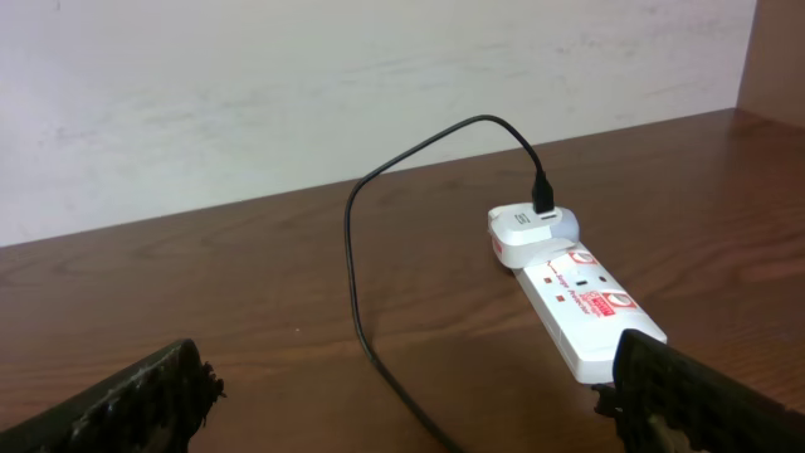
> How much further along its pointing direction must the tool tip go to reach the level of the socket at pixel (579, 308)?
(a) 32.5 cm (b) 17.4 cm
(b)
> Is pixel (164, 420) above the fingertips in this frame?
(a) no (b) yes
(a)
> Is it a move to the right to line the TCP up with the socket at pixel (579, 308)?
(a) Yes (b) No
(a)
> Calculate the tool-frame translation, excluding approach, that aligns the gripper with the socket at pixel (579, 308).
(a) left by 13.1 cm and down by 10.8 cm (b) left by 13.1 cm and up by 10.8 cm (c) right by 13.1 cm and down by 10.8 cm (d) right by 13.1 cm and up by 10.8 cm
(c)
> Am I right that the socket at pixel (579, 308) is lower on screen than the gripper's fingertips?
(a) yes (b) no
(b)
